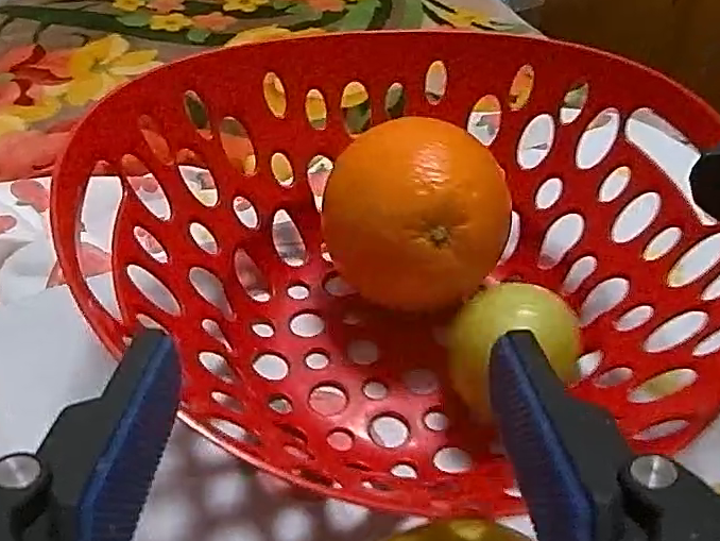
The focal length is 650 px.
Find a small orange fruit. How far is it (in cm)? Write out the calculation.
Pixel: (416, 199)
Opposite edges: (416, 117), (416, 310)
Apparent span = 310 − 117 = 193 px
Physical span ≈ 7.3 cm
Distance = focal length × physical span ÷ apparent span = 650 × 7.3 ÷ 193 = 24.6 cm
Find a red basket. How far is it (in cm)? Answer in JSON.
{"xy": [328, 390], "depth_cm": 24.7}
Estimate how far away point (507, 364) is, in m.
0.106
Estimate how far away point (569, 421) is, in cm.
8.8
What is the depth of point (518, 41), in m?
0.297
